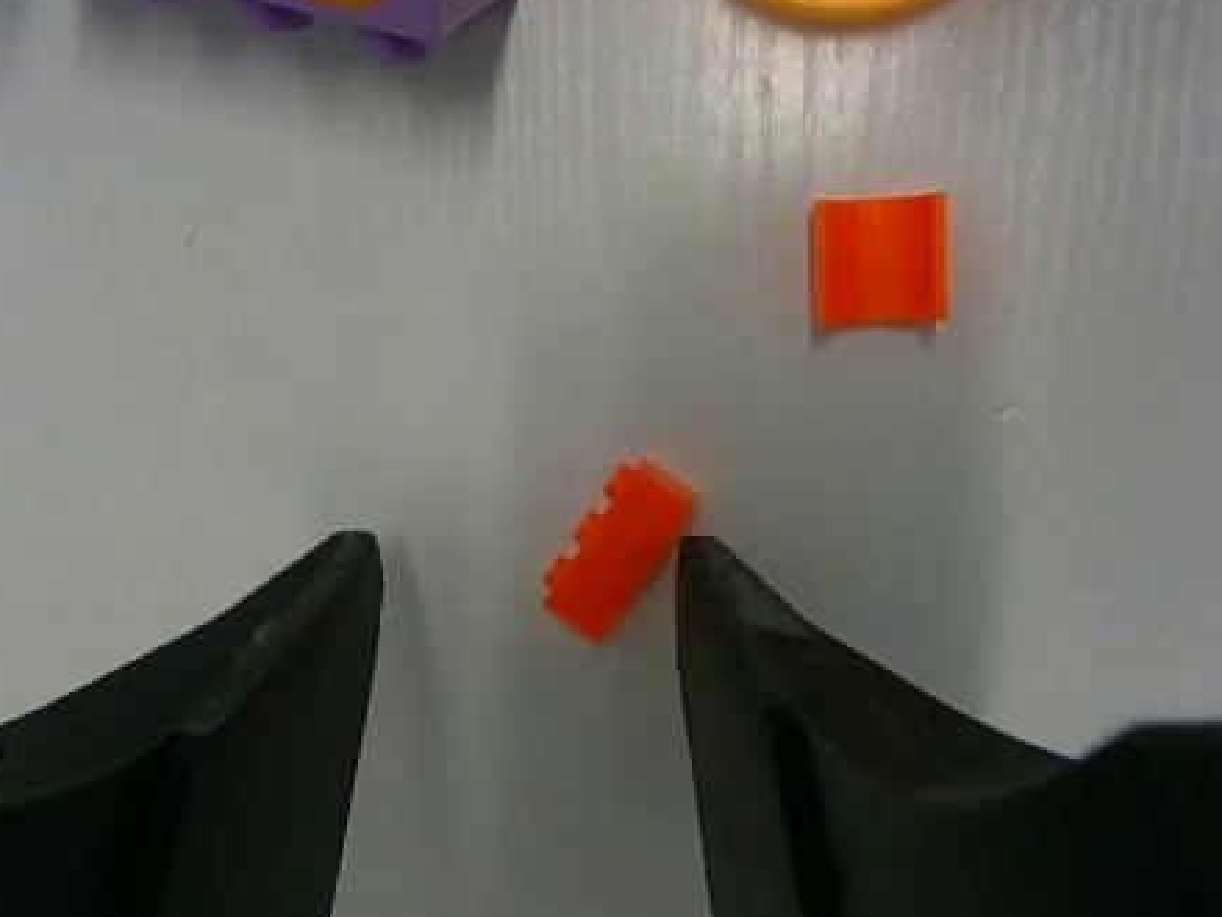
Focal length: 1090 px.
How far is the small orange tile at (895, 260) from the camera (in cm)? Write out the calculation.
Physical span ~ 1.7 cm
Edges: (809, 265), (947, 258)
Apparent span = sqrt((947 - 809)**2 + (265 - 258)**2) = 138 px
Depth = focal length * physical span / apparent span = 1090 * 1.7 / 138 = 13.4 cm
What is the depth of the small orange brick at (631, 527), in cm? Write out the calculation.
Physical span ~ 2.6 cm
Edges: (564, 624), (669, 473)
Apparent span = sqrt((669 - 564)**2 + (624 - 473)**2) = 184 px
Depth = focal length * physical span / apparent span = 1090 * 2.6 / 184 = 15.4 cm
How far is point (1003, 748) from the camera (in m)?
0.076
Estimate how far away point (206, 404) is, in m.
0.161
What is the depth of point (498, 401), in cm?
15.3
